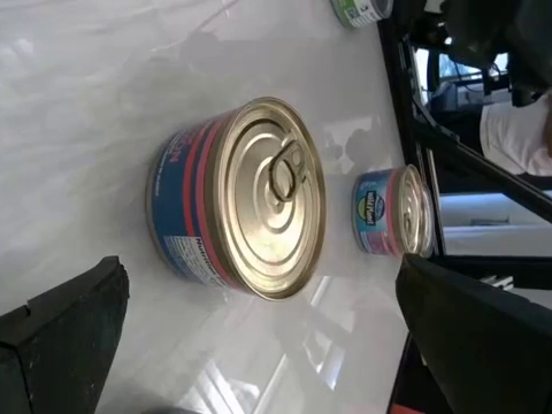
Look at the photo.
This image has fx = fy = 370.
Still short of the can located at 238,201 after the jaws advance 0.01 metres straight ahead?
Yes
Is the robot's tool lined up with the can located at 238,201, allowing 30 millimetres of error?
Yes
